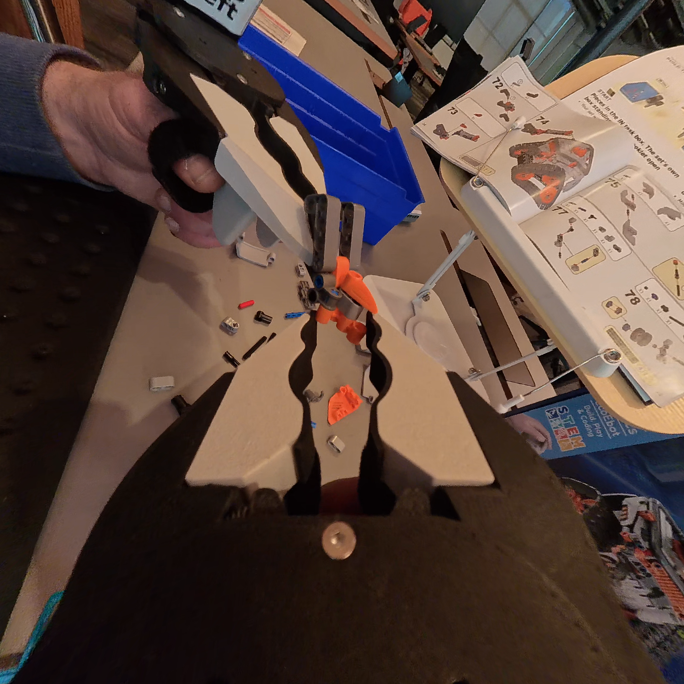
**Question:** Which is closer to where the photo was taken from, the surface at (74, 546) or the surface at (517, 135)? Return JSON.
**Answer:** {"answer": "surface at (74, 546)"}

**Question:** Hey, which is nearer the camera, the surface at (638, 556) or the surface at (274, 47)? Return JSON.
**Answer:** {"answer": "surface at (638, 556)"}

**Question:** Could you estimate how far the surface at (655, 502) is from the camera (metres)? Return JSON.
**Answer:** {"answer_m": 0.253}

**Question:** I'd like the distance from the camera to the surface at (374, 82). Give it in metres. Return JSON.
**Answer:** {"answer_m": 1.262}

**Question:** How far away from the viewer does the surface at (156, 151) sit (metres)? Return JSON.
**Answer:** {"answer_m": 0.144}

